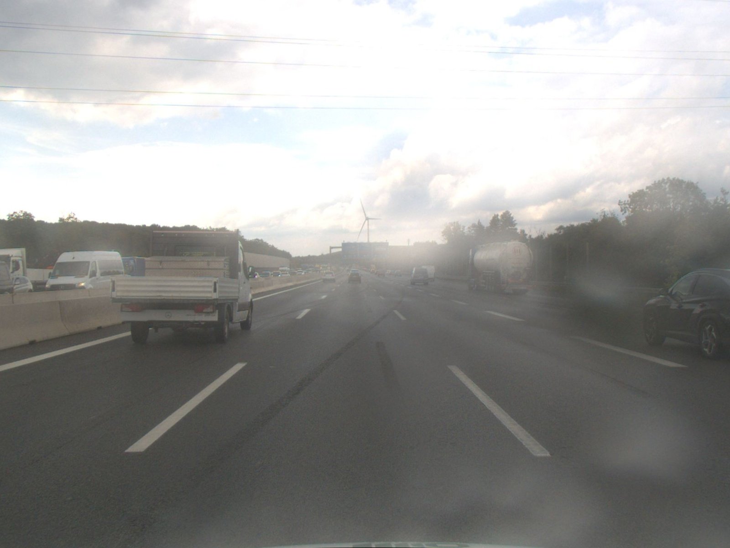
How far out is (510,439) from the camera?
6.87 m

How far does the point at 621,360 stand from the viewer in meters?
13.2

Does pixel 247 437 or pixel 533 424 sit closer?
pixel 247 437

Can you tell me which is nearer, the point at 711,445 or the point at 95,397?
the point at 711,445

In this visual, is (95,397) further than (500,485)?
Yes

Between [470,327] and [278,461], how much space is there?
15.4 m

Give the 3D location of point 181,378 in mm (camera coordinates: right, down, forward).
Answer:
(-2637, 1433, 10633)

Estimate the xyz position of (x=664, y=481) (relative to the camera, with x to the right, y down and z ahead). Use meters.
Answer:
(2.22, 1.46, 5.44)

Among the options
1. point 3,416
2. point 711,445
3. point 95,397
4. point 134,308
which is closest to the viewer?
point 711,445

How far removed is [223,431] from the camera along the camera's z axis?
7.26m

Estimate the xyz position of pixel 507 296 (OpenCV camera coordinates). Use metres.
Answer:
(10.24, 1.51, 53.03)

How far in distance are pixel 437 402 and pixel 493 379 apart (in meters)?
2.31

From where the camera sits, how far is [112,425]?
7.32 metres

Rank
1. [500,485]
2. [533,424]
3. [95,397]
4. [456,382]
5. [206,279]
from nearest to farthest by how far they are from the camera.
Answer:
1. [500,485]
2. [533,424]
3. [95,397]
4. [456,382]
5. [206,279]

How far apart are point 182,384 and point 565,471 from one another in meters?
6.02

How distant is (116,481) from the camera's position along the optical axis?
5627mm

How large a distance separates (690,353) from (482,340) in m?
4.45

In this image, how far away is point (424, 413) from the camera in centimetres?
810

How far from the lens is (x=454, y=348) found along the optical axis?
15110mm

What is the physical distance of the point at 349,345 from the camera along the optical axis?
15247mm

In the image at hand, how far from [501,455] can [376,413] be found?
213 cm

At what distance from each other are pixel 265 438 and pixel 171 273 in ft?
27.4

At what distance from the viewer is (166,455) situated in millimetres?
6229
